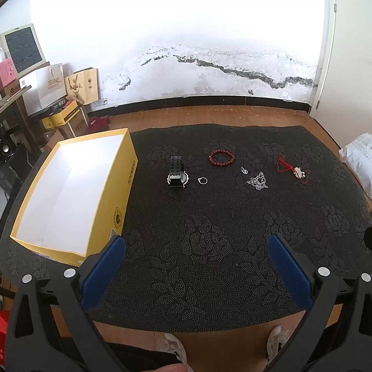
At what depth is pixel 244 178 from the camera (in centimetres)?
40.7

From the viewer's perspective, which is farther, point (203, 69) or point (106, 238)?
point (203, 69)

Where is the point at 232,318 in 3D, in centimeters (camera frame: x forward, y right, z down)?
(22.0, 7.3, 21.7)

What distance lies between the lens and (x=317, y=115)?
138.2 cm

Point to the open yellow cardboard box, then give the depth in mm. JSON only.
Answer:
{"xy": [79, 189], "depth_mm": 418}

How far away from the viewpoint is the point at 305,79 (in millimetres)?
1269

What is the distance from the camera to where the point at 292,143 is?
49.3cm

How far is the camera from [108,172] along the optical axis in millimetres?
446

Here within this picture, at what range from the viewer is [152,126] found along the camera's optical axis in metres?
1.41

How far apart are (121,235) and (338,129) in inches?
73.28

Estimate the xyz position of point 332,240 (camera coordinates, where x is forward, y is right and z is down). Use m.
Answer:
(0.278, 0.325, 0.123)

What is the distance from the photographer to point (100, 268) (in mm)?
77

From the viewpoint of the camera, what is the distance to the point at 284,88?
1.40m

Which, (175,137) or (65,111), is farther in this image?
(65,111)

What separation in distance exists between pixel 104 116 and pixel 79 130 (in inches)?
15.78

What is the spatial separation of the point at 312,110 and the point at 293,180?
1751 mm

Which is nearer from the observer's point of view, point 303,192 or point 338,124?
point 303,192

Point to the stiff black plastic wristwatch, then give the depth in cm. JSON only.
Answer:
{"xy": [177, 175], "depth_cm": 36.1}

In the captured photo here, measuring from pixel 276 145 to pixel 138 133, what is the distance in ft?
1.49
